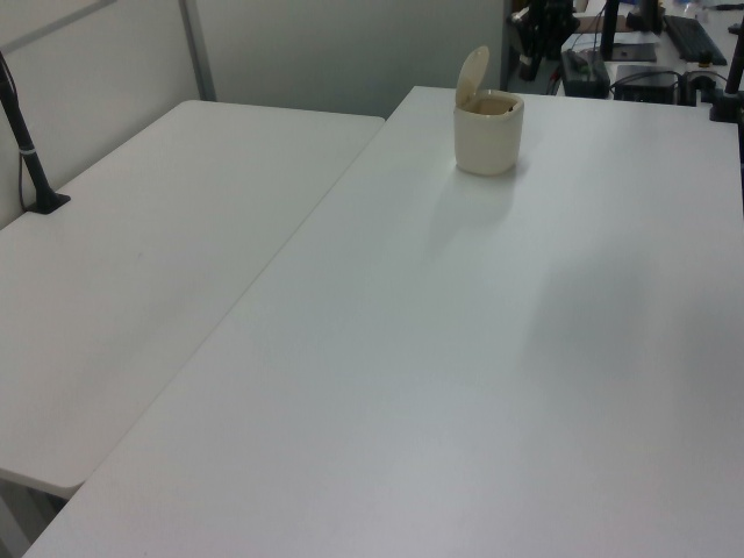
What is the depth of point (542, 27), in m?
1.014
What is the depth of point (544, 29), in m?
1.020
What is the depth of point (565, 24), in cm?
105.2
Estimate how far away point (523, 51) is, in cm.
103.2
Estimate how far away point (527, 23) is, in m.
1.022
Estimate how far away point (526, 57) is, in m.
1.052
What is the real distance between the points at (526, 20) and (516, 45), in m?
0.038
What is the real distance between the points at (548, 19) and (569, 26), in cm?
5.7
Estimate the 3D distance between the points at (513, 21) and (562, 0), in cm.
7.0
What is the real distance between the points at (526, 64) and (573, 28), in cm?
8.8
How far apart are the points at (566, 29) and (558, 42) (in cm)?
2.1
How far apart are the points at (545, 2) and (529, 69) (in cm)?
9.8
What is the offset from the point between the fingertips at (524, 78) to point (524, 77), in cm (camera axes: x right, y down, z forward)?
-0.3, 0.2, -1.2
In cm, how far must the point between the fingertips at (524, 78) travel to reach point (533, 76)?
1.4
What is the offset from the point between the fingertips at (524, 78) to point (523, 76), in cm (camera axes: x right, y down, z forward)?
-0.5, 0.1, -1.5
